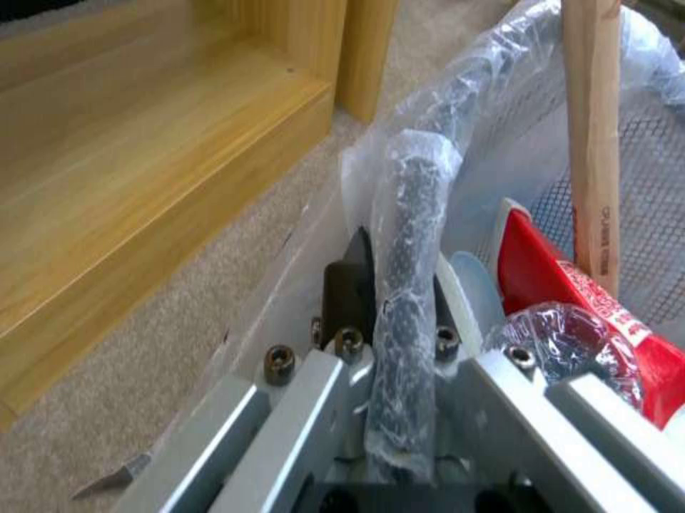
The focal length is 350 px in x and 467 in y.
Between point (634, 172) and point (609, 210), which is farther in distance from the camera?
point (634, 172)

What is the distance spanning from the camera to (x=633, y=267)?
0.606 feet

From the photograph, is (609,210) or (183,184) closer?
(609,210)

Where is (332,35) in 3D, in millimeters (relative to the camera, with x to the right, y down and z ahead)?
(-18, -282, 593)

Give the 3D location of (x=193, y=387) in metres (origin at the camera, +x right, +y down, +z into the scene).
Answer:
(-0.176, 0.116, 0.411)

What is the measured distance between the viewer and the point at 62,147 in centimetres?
44.5

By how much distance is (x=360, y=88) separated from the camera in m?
0.717

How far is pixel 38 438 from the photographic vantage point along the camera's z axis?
35.9 cm

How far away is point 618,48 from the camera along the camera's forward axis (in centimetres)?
11.2

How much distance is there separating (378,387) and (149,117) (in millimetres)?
538

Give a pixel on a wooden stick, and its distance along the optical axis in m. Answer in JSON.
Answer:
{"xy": [593, 143], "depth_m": 0.125}

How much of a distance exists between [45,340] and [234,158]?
267mm

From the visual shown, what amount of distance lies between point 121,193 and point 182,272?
0.108 metres

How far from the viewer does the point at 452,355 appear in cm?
9.8

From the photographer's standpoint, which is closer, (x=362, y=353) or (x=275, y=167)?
(x=362, y=353)

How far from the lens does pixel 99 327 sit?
0.408 meters

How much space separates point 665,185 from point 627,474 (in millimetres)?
151

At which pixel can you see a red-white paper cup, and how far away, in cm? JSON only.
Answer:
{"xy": [564, 277], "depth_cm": 15.1}

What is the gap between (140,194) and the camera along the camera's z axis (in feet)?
1.406
